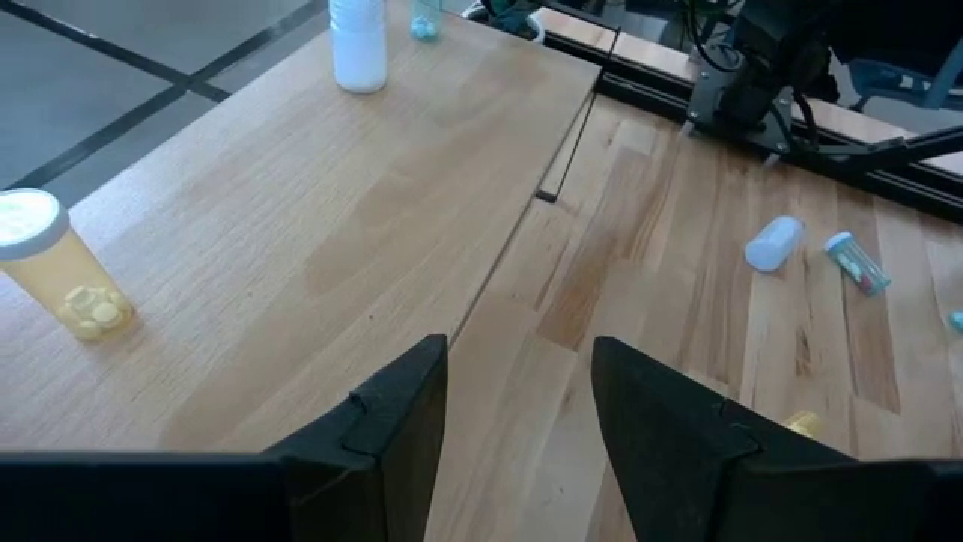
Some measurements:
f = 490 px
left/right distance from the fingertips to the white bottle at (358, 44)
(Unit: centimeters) Compared with the fingertips, the white bottle at (358, 44) sits off to the side by 8.2 cm to the left.
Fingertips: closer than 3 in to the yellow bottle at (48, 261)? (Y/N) N.
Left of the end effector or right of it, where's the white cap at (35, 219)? To line up with the white cap at (35, 219), the gripper must shift left.
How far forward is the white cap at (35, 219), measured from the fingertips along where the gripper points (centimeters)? Measured along the approach axis, the fingertips are short of the white cap at (35, 219) by 5.4 cm.
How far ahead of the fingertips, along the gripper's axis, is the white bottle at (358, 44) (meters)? The forward offset of the white bottle at (358, 44) from the gripper's fingertips along the gripper's axis is 0.206 m.
